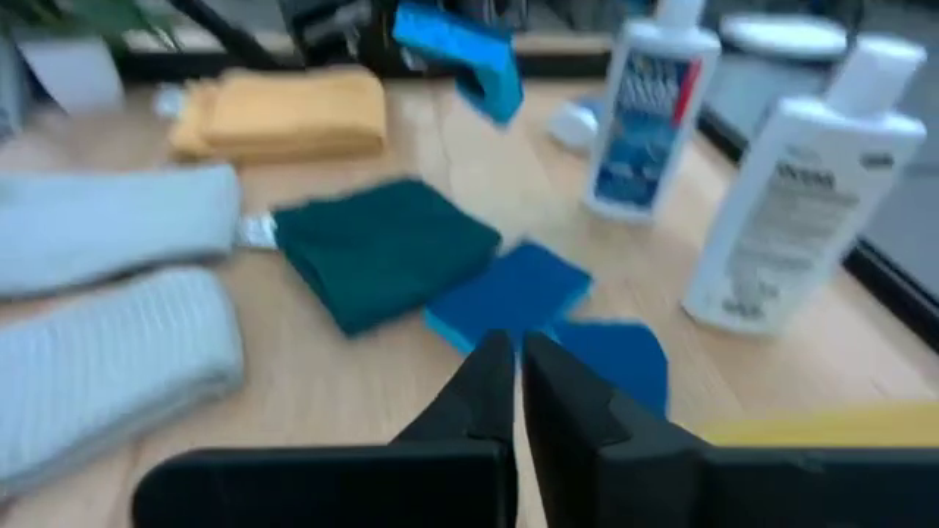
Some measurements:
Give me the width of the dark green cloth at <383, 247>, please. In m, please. approx. 0.122 m
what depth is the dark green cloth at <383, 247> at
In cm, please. approx. 33.4 cm
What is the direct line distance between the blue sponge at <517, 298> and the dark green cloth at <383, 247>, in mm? approx. 100 mm
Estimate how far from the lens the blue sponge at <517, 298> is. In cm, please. approx. 31.5 cm
